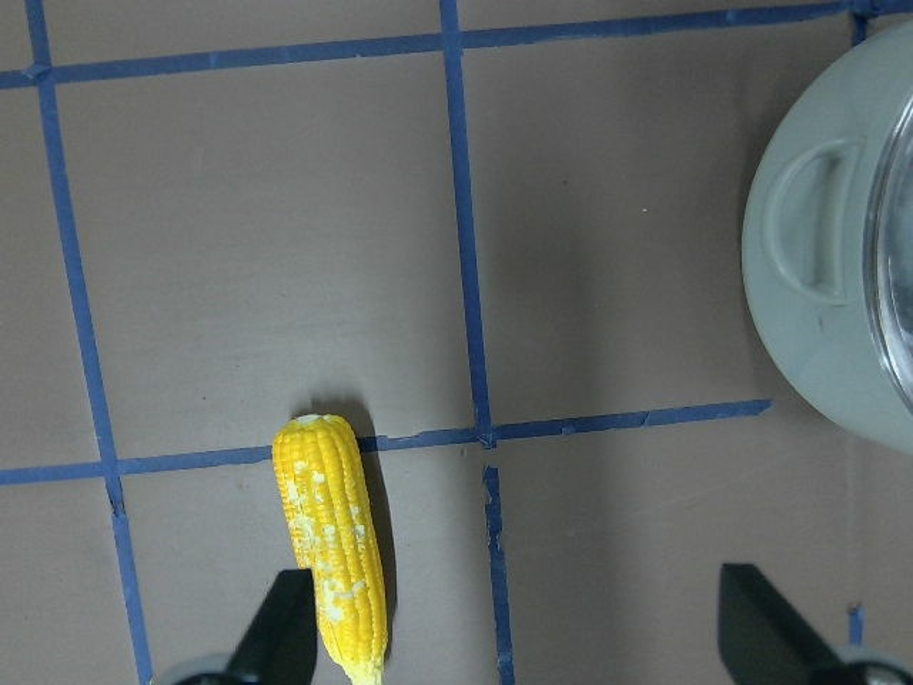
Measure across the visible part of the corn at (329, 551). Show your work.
Actual size ≈ 4.6 cm
Endpoints: (297, 558), (376, 543)
Size in pixels = √((376 - 297)² + (558 - 543)²) = 80 px
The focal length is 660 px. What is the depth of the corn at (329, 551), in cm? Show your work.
Depth = focal length · actual size / size in pixels = 660 · 4.6 / 80 = 37.9 cm
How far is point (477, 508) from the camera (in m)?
0.427
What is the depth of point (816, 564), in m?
0.438
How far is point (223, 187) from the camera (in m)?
0.394
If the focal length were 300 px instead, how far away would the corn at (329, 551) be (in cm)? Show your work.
Depth = focal length · actual size / size in pixels = 300 · 4.6 / 80 = 17.2 cm
